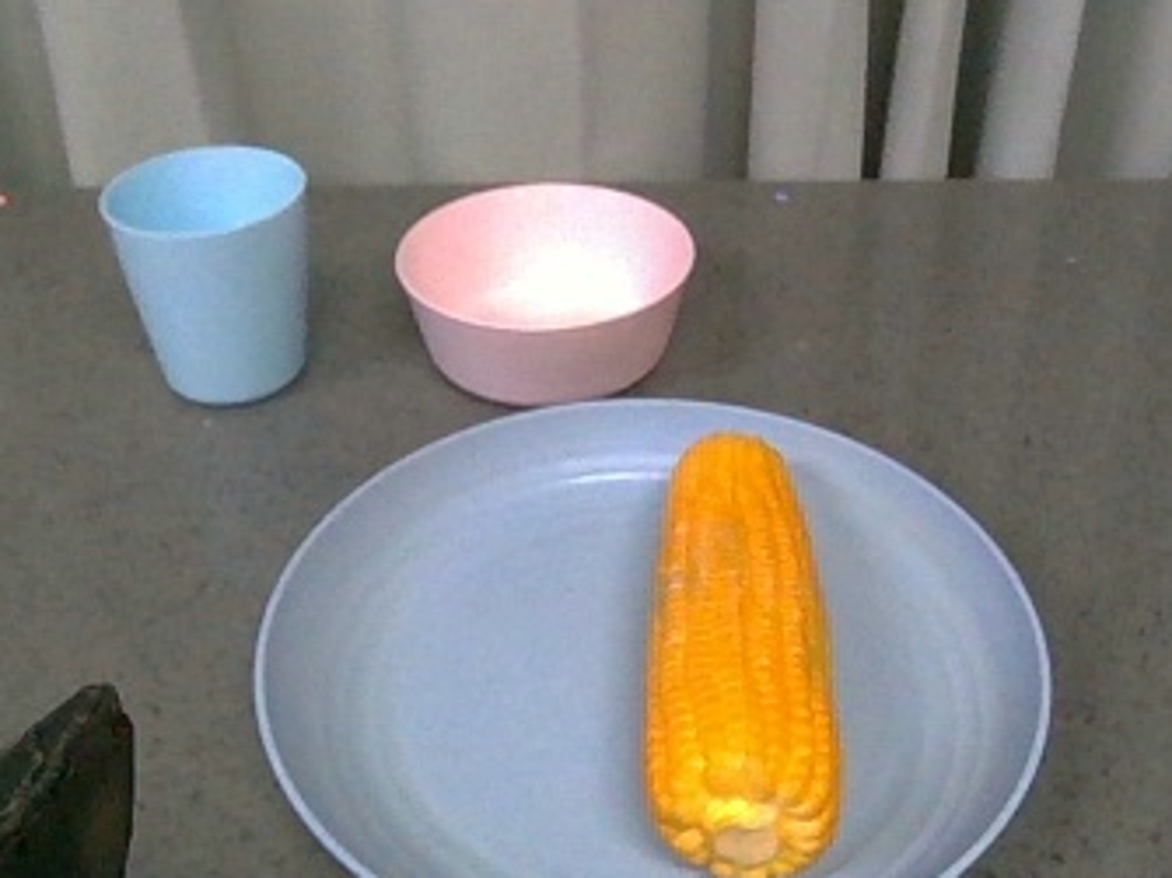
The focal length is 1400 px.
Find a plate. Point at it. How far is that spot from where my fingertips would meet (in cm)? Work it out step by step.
Where the fingertips would meet: at (698, 718), depth ~ 10.0 cm
Plate: at (460, 617), depth ~ 43.6 cm
Ahead = object depth - fingertip depth = 43.6 - 10.0 = 33.6 cm
Right of the fingertips ~ -4.8 cm
Down from the fingertips ~ 4.4 cm
Total distance = sqrt(ahead**2 + right**2 + down**2) = sqrt(33.6**2 + (-4.8)**2 + 4.4**2) = 34.2 cm
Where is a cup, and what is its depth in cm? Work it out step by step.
Location: (250, 267)
Edge pixels: (204, 148), (204, 400)
Size in the image = 400 - 148 = 252 px
True size ~ 10.1 cm
Depth = focal length * true size / size in the image = 1400 * 10.1 / 252 = 56.1 cm
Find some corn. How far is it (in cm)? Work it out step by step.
Location: (739, 729)
Edge pixels: (648, 659), (827, 659)
Size in the image = 827 - 648 = 179 px
True size ~ 4.7 cm
Depth = focal length * true size / size in the image = 1400 * 4.7 / 179 = 36.8 cm
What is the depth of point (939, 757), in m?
0.381
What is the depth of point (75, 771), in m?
0.088
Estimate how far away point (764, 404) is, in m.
0.546
